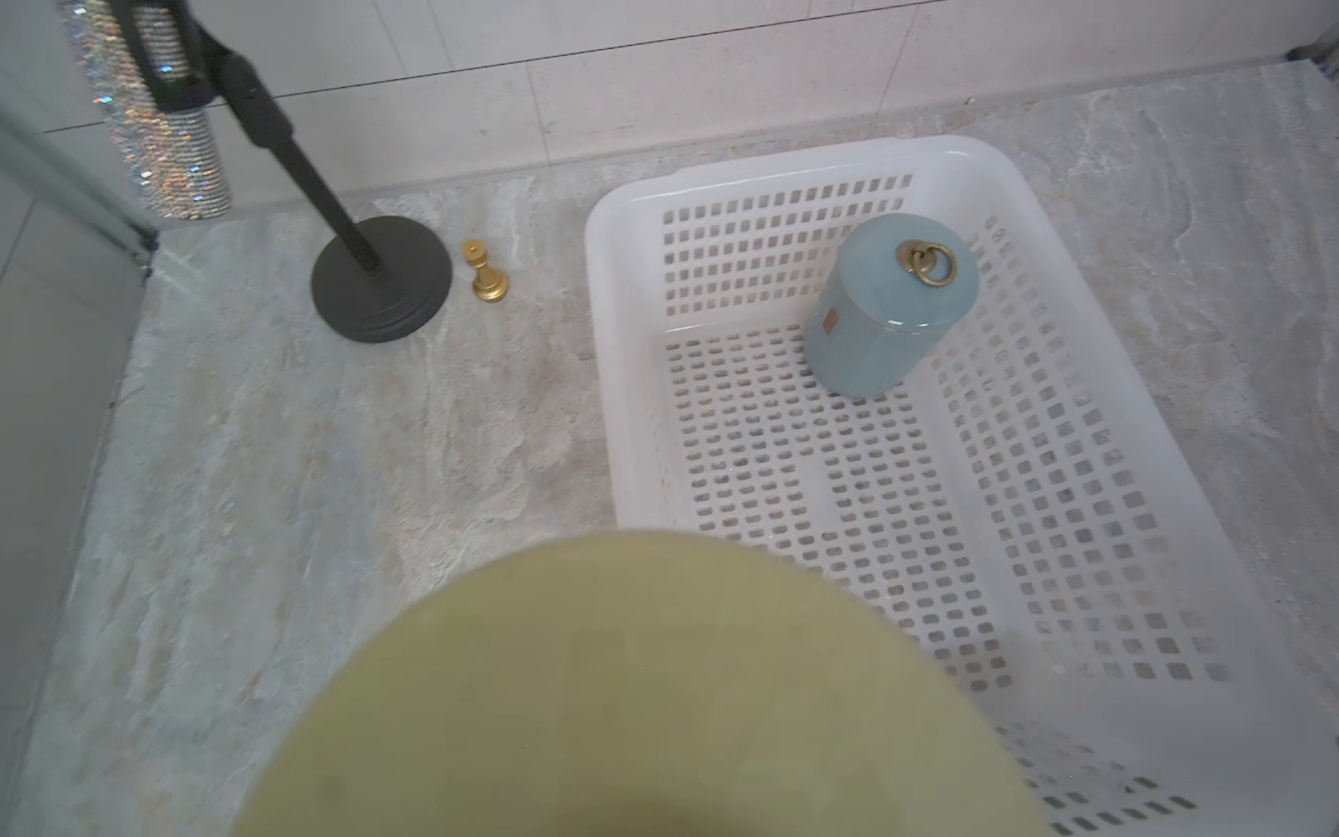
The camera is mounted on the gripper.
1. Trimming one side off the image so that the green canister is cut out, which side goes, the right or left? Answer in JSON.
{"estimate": "right"}
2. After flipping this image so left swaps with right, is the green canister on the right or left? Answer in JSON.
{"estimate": "left"}
